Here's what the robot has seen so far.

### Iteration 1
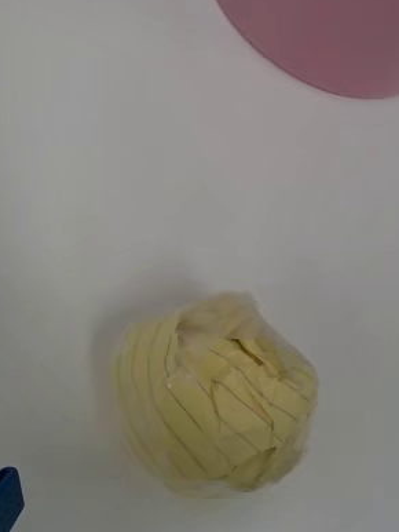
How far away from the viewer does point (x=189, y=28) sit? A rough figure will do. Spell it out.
twenty-six centimetres
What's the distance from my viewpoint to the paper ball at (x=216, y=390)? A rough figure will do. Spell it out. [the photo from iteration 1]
fifteen centimetres

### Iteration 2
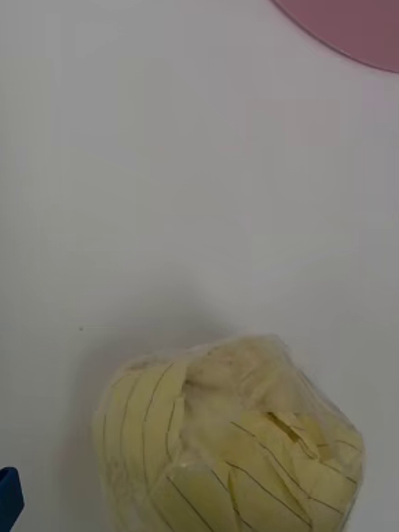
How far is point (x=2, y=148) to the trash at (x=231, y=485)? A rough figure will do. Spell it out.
twelve centimetres
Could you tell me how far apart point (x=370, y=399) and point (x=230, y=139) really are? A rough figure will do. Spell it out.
ten centimetres
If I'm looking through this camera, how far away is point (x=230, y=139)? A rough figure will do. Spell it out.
twenty centimetres
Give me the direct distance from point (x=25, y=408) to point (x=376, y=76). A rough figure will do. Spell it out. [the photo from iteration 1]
twenty-one centimetres
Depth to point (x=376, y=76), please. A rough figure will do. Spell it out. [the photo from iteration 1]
twenty-six centimetres

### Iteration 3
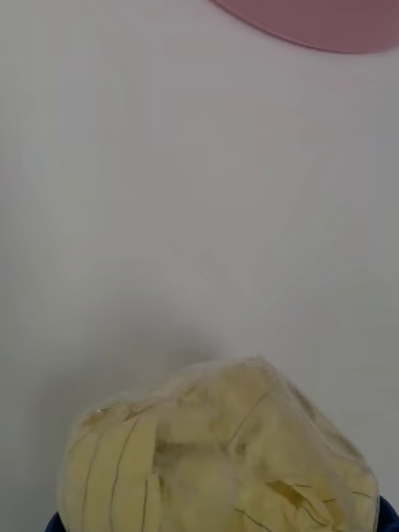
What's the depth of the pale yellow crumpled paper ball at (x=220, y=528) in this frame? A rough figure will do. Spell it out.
eight centimetres
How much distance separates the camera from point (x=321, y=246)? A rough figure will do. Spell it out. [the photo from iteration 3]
eighteen centimetres
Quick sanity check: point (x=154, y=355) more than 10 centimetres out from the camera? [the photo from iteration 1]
yes
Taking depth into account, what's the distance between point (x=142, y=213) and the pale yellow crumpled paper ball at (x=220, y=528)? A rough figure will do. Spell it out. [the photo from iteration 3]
ten centimetres
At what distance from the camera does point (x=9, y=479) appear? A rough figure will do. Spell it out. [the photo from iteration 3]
thirteen centimetres
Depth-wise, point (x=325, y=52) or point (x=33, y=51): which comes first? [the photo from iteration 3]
point (x=33, y=51)
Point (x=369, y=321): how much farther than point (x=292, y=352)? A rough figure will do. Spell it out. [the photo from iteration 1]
seven centimetres
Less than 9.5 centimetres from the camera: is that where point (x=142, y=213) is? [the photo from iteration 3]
no
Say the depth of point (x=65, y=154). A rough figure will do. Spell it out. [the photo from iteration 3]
seventeen centimetres
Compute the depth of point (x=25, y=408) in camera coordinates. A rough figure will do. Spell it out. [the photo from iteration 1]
eighteen centimetres
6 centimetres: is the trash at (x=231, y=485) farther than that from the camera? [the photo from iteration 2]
yes
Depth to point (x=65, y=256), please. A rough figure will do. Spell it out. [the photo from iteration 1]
twenty-one centimetres
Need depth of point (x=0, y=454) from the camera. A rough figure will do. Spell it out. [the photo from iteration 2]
fourteen centimetres
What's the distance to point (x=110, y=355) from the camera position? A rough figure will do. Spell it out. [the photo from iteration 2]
sixteen centimetres
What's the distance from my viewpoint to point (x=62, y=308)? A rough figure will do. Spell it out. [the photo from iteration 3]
fifteen centimetres
